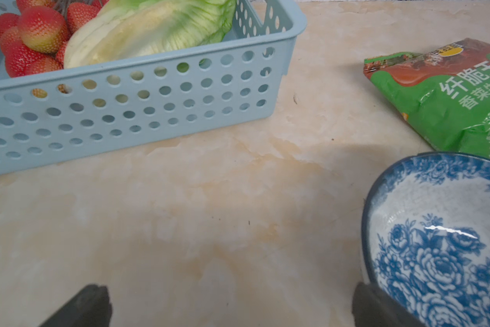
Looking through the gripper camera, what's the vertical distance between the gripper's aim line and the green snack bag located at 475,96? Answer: A correction of 0.029 m up.
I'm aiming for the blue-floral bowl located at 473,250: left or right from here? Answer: For the blue-floral bowl located at 473,250, it's right.
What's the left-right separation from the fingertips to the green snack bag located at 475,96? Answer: Something like 0.185 m to the right.
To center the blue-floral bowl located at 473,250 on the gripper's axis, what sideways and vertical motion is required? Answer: It's 0.152 m to the right and 0.038 m down.
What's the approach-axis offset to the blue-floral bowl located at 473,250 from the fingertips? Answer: I'd say 0.048 m.
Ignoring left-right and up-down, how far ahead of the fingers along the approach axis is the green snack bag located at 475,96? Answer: Roughly 0.118 m.
